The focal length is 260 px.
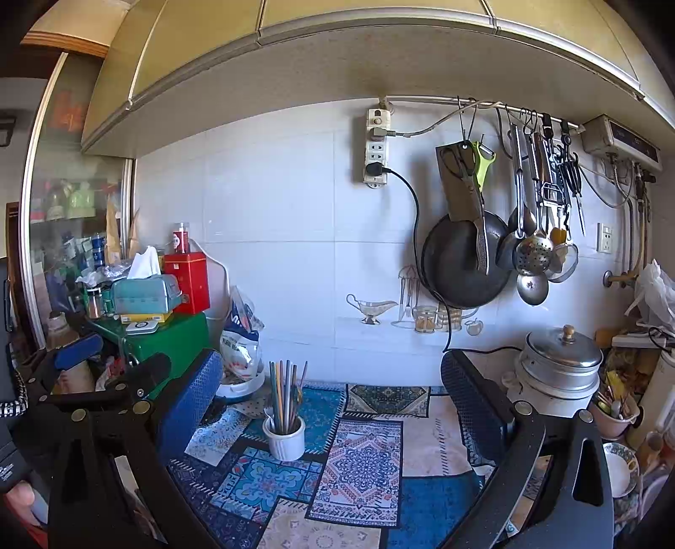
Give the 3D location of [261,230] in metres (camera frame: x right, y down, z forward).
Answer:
(-0.192, -0.135, 0.702)

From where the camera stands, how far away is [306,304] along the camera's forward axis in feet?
2.322

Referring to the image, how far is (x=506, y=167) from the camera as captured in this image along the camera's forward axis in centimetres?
49.2

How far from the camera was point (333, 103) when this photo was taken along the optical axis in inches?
22.78

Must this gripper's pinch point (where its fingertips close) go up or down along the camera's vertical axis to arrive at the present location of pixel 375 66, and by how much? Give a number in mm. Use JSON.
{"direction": "up", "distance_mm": 467}

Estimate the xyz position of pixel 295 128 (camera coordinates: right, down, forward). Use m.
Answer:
(-0.094, -0.408, 0.619)

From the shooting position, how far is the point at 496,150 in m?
0.493

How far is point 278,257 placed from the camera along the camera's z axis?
2.307 ft

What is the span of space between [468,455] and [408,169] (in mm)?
702

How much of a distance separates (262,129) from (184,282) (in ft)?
1.675

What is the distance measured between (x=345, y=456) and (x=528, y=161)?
0.791 metres

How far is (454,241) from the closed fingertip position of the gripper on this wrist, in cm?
46.9

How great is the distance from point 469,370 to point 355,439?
1.898 feet

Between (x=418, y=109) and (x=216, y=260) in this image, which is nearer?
(x=418, y=109)

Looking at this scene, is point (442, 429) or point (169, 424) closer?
point (169, 424)

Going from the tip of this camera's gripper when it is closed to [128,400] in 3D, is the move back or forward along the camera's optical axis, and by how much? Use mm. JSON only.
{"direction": "back", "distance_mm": 37}

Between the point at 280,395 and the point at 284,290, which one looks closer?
the point at 280,395

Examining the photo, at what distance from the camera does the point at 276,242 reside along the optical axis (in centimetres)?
69.6

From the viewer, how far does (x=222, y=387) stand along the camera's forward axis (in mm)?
609

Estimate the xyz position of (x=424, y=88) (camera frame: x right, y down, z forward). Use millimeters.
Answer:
(220, -443, 457)

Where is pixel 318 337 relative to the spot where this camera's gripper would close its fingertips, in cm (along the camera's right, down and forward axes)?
(-3.3, 12.6, 58.8)

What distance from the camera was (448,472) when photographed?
0.410 metres

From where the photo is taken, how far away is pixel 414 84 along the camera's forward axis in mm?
445

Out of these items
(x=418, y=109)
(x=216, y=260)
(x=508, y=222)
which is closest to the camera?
(x=508, y=222)

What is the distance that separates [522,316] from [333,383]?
1.875ft

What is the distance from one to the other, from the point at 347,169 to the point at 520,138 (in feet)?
1.440

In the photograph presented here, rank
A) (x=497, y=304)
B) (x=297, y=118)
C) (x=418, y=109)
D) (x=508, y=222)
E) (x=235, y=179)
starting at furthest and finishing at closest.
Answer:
(x=235, y=179), (x=297, y=118), (x=497, y=304), (x=418, y=109), (x=508, y=222)
